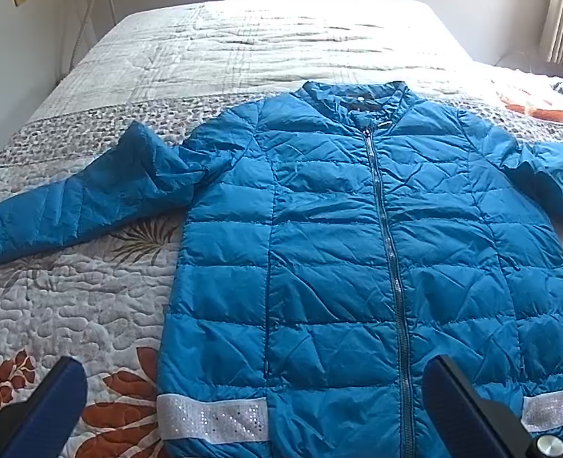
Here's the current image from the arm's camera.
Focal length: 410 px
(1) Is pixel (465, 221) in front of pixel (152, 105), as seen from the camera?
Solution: yes
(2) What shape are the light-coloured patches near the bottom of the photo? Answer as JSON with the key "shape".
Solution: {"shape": "rectangular strip"}
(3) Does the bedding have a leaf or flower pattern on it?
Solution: Yes, it does.
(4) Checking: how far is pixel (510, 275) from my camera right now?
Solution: It's 15.4 inches away.
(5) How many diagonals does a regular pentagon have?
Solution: A regular pentagon has five diagonals.
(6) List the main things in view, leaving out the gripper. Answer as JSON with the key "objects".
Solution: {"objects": ["blue quilted jacket", "bed", "patterned bedspread"]}
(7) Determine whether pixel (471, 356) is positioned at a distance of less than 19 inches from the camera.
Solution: yes
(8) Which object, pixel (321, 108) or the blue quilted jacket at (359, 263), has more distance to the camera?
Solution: Pixel (321, 108) is farther.
